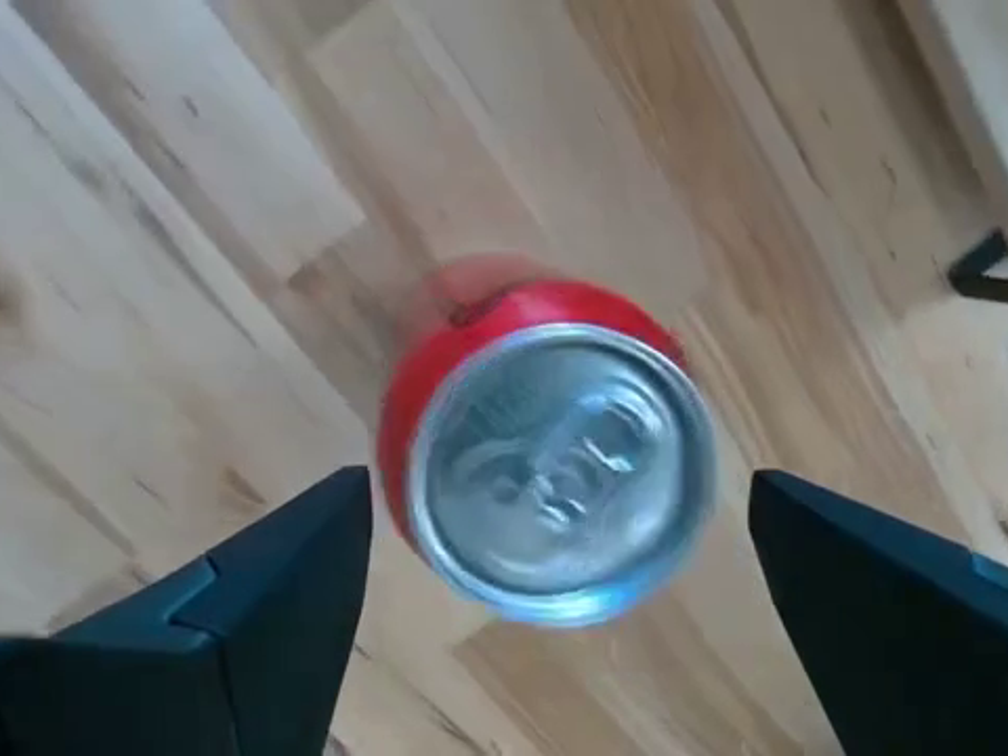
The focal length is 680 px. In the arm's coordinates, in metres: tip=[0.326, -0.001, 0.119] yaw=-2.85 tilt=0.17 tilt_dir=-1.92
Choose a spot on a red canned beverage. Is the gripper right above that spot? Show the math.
Red canned beverage: pixel (547, 450)
Where the gripper would land: (555, 447)
Offset right in the picture ≈ -0.002 m
Offset up in the picture ≈ 0.000 m
Picture right, in the arm's axes = (cos(yaw), sin(yaw)) = (cos(-2.85), sin(-2.85)) = (-0.958, -0.287)
Picture up, in the arm's axes = (-sin(yaw), cos(yaw)) = (0.287, -0.958)
Move = offset right × picture right + offset up × picture up = -0.002 × (-0.958, -0.287) + 0.000 × (0.287, -0.958) = (0.002, 0.001) m
Goal = tip + move = (0.326, -0.001) + (0.002, 0.001) = (0.328, 0.000) m
Length of the move = √(0.002² + 0.001²) = 0.002 m
Lined up (within 0.02 m)? 0.002 < 0.02, so yes
